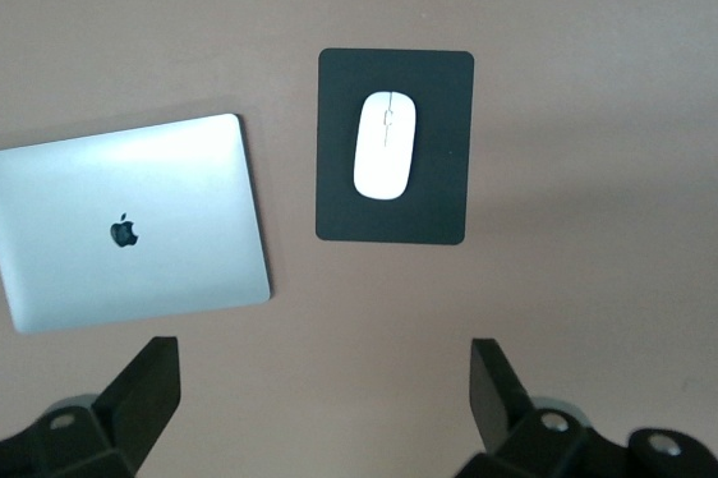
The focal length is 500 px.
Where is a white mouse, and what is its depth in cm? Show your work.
Location: (383, 152)
Edges: (378, 198), (391, 92)
Size in the image = √((391 - 378)² + (198 - 92)²) = 107 px
True size ≈ 11.1 cm
Depth = focal length · true size / size in the image = 500 · 11.1 / 107 = 51.9 cm
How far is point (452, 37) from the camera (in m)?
0.520
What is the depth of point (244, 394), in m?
0.580
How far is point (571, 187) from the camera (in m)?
0.536
